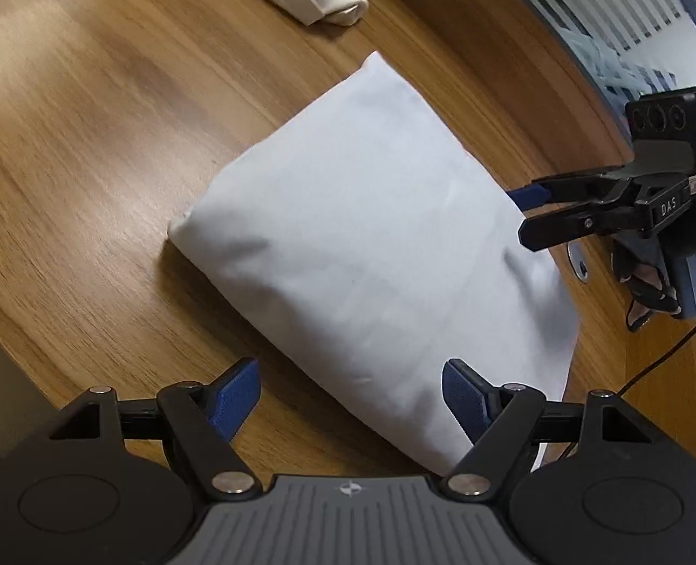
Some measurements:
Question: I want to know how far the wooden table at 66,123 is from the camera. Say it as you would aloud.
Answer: Six inches

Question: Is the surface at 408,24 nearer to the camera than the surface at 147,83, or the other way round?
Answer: The surface at 147,83

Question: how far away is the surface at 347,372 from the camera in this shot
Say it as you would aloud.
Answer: Seven inches

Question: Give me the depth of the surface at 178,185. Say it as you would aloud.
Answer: Seven inches

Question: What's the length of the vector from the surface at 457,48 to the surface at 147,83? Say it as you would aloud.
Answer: Eighteen inches

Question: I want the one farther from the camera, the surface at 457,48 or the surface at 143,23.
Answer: The surface at 457,48

